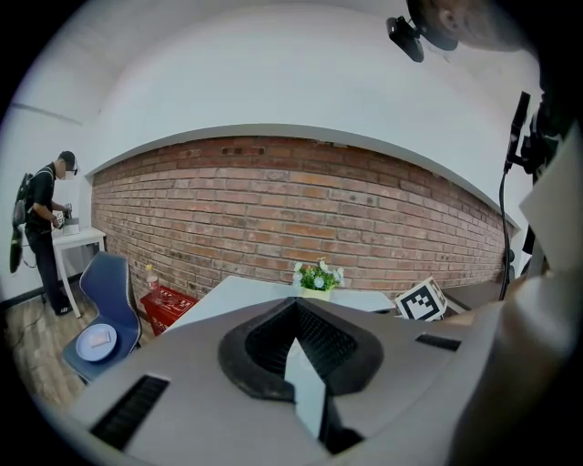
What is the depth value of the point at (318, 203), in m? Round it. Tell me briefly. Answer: Estimated at 0.60 meters.
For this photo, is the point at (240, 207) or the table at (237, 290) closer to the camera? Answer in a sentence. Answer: That's the table at (237, 290).
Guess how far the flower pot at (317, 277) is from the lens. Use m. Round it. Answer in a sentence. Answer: I'd estimate 0.45 meters.
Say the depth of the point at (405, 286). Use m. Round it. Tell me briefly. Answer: About 0.61 meters from the camera.
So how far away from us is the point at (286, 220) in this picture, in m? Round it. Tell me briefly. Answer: 0.61 meters, roughly.
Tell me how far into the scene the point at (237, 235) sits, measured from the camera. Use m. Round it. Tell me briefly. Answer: 0.64 meters, roughly.
